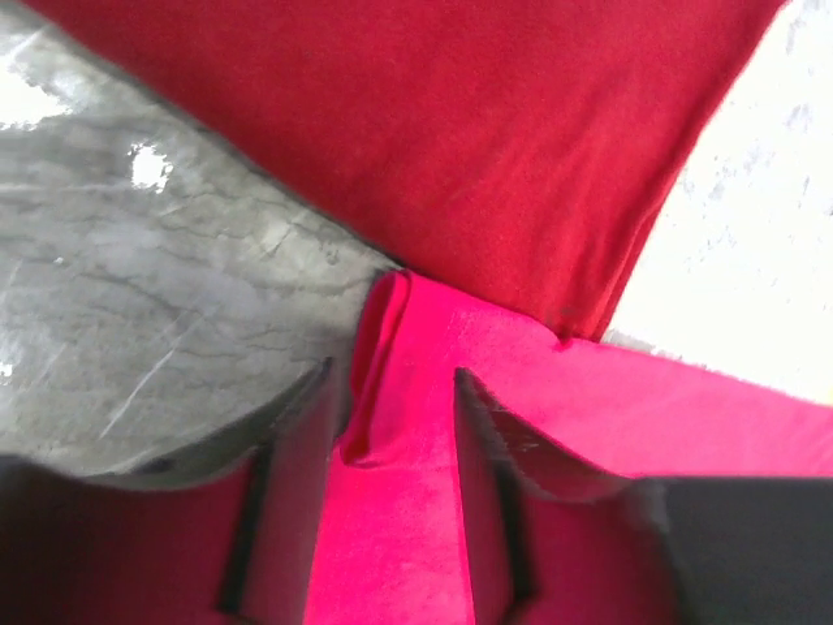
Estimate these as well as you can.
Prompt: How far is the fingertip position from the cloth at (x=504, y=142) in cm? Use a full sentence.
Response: From the end effector fingertips to the cloth at (x=504, y=142) it is 8.2 centimetres.

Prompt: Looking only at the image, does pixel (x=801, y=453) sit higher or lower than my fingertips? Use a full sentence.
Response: In the image, pixel (x=801, y=453) appears lower than the fingertips.

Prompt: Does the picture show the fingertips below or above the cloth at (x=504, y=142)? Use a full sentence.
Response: The fingertips appear below the cloth at (x=504, y=142) in the picture.

